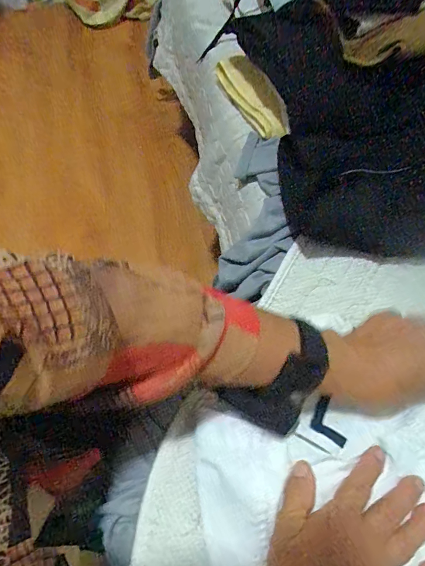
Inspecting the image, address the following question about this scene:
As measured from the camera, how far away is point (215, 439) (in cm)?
32.3

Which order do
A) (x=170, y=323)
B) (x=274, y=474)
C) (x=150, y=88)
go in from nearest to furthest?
(x=170, y=323), (x=274, y=474), (x=150, y=88)

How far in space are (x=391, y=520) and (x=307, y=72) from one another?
0.491 m

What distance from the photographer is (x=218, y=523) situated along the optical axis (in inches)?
11.82

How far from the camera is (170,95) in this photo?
112.3cm

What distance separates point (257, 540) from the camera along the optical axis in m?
0.295

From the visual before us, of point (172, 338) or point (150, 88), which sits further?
point (150, 88)

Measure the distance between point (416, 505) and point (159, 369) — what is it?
259 millimetres

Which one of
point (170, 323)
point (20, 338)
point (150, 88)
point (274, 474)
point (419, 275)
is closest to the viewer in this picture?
point (20, 338)

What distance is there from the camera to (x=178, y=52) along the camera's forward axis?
79.2 centimetres

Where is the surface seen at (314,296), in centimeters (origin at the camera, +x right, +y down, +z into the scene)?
(11.4, 1.5, 42.1)

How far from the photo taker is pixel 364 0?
1.340 ft

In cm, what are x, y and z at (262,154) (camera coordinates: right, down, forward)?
(6.7, -17.1, 50.1)

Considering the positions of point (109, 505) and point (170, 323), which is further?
point (109, 505)

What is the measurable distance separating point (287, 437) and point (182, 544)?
0.390 feet

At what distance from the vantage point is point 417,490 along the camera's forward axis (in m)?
0.327

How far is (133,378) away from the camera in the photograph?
246mm

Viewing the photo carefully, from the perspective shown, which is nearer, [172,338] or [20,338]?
[20,338]

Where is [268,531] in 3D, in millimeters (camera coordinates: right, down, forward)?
(44, 197, 298)

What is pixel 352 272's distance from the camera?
429 millimetres

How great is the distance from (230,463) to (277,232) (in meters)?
0.258

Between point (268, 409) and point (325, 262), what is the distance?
0.186 meters

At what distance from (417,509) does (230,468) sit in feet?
0.537
